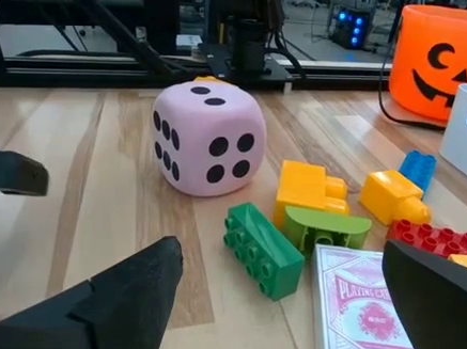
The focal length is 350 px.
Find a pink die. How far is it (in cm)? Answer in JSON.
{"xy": [207, 136], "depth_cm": 26.9}
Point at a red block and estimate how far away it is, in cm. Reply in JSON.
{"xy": [438, 240], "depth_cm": 25.9}
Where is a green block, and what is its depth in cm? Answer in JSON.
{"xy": [263, 248], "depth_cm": 21.9}
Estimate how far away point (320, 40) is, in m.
4.497
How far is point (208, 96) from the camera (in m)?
0.291
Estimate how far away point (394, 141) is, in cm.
44.5
